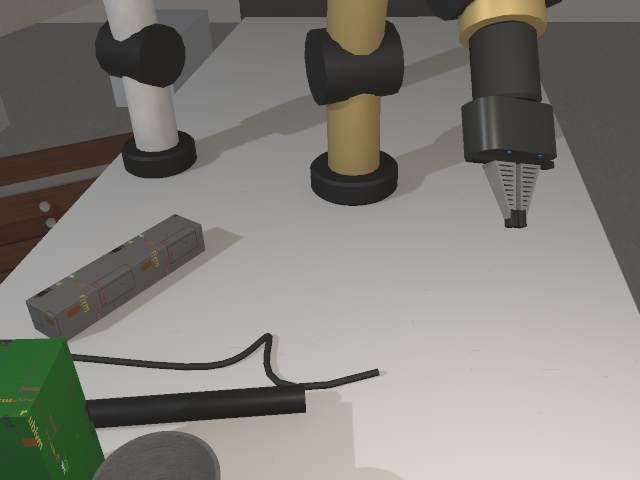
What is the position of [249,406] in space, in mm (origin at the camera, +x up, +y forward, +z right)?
(-144, 564, -61)

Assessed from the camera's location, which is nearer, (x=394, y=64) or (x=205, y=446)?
(x=205, y=446)

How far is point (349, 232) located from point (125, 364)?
1.074ft

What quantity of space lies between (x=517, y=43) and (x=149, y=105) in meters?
0.580

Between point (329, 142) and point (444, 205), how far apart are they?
0.178 meters

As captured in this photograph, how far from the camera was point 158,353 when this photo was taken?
654 millimetres

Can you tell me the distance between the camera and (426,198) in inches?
35.42

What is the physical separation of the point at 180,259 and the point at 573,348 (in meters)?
0.444

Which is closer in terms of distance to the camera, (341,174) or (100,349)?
(100,349)

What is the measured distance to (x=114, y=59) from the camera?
0.905m

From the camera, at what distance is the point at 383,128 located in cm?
110.8

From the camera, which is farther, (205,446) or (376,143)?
(376,143)

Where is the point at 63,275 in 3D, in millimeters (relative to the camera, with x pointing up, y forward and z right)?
(-42, 776, -305)

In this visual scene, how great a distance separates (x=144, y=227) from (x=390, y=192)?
33.5 centimetres

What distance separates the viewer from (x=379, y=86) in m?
0.823

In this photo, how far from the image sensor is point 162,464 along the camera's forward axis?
442 mm

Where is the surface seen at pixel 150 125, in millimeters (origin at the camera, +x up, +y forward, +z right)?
(168, 957, -248)

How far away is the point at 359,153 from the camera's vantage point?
0.873 metres

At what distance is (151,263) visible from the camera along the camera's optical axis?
29.12 inches

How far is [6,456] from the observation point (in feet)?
1.321

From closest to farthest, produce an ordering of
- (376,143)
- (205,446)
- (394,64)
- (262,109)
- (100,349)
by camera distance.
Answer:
(205,446) → (100,349) → (394,64) → (376,143) → (262,109)

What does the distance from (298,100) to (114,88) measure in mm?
2483

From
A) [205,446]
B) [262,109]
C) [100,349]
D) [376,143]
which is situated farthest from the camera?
[262,109]
